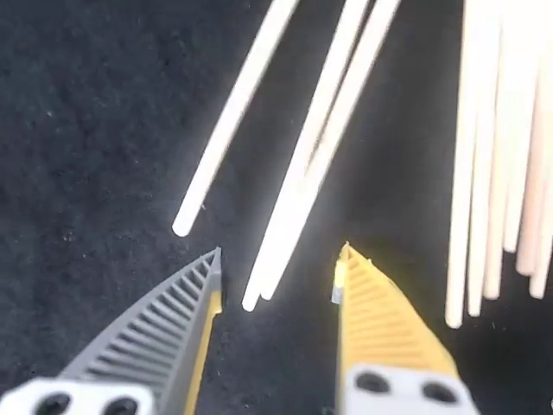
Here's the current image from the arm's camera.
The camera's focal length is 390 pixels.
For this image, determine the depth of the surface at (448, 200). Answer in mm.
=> 142 mm
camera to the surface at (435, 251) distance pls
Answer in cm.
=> 14.7 cm
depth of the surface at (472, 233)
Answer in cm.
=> 14.5 cm
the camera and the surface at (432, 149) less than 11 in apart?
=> yes
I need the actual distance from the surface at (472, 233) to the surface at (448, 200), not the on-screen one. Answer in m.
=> 0.016 m
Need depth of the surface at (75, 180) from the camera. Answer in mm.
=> 141 mm
